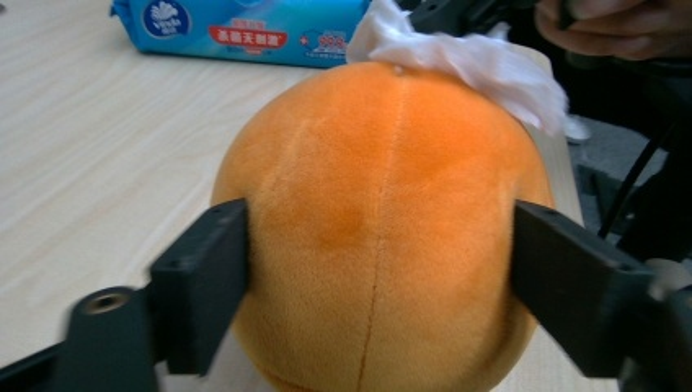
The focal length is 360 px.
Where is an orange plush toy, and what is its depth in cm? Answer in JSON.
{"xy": [381, 167], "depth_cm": 8.2}
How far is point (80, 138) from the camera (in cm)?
21.8
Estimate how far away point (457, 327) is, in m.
0.079
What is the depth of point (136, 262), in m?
0.167
